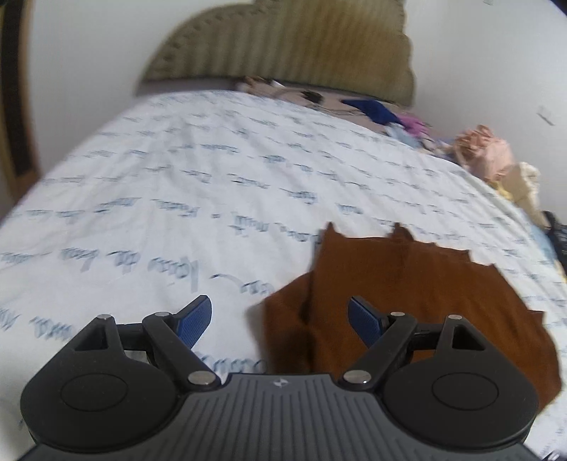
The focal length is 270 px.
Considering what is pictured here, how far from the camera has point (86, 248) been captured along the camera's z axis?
166mm

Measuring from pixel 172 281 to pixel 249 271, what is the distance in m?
0.062

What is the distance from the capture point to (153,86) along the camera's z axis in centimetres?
76.6

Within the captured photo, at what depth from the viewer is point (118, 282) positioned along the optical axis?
158 millimetres

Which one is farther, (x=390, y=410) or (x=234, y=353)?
(x=234, y=353)

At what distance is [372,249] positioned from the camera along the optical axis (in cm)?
26.9

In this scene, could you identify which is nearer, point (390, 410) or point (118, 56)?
point (390, 410)

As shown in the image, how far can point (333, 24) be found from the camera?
95.3 cm

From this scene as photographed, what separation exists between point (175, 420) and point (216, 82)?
1106mm

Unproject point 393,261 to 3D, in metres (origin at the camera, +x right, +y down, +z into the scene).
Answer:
(0.120, 0.027, 0.265)

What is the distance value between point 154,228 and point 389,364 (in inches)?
7.73

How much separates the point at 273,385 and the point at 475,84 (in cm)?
250.7

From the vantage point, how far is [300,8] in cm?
81.0

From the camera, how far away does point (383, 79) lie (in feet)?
4.824

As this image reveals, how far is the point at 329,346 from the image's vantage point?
174 millimetres

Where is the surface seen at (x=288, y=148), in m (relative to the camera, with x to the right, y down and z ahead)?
(0.013, -0.130, 0.382)

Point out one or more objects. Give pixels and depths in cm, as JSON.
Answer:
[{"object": "padded olive headboard", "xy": [301, 46], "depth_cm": 96.8}, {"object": "white printed bedsheet", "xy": [177, 184], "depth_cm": 25.1}, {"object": "brown garment", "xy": [407, 294], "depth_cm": 24.0}]
